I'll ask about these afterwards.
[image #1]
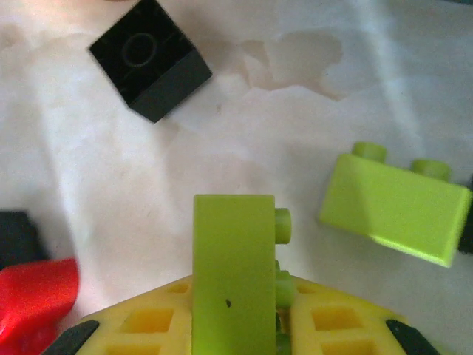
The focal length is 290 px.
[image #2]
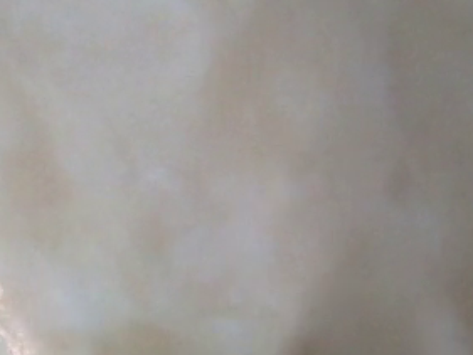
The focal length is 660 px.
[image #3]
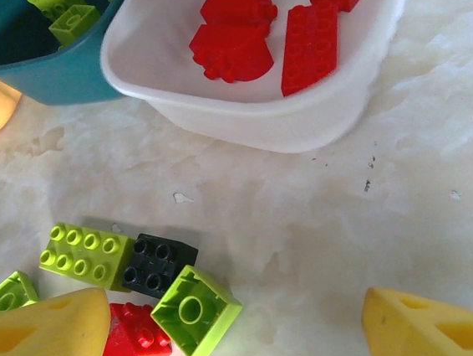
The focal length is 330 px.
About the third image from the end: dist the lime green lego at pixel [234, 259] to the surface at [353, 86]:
8.0 cm.
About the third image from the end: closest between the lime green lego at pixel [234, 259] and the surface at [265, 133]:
The lime green lego at pixel [234, 259].
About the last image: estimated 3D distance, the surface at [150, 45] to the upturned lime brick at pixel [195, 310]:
18.6 cm.
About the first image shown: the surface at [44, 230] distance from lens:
13.1 cm.
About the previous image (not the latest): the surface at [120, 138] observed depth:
11.2 cm.
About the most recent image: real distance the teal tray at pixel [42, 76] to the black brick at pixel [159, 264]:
16.9 cm.
